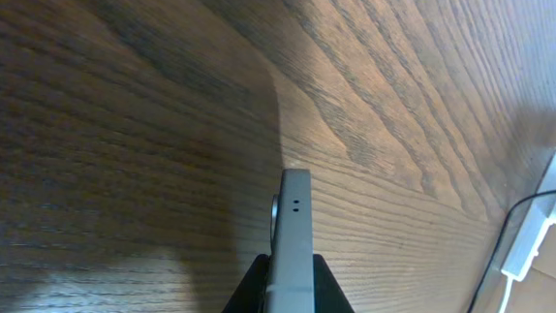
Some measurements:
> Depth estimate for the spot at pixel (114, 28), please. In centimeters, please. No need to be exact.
I'd say 7 centimeters.
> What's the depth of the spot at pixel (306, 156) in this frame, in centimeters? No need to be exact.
Somewhere near 12 centimeters.
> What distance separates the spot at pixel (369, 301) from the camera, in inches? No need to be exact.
I'd estimate 8 inches.
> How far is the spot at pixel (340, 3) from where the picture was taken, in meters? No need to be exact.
0.11 meters.
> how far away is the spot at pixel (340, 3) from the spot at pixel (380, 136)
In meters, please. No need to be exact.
That's roughly 0.06 meters.
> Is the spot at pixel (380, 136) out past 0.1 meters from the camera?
yes
